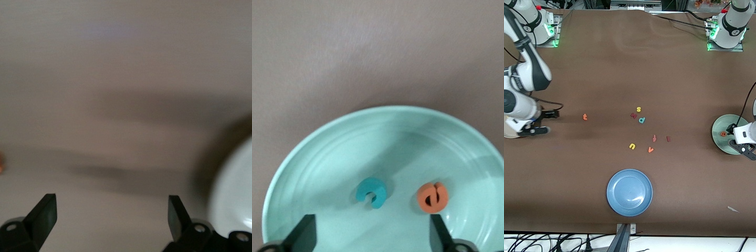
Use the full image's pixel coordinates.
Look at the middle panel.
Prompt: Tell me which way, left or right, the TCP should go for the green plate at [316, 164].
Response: I'd say left.

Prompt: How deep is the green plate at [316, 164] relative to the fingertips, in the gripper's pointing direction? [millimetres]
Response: Close to 10 millimetres.

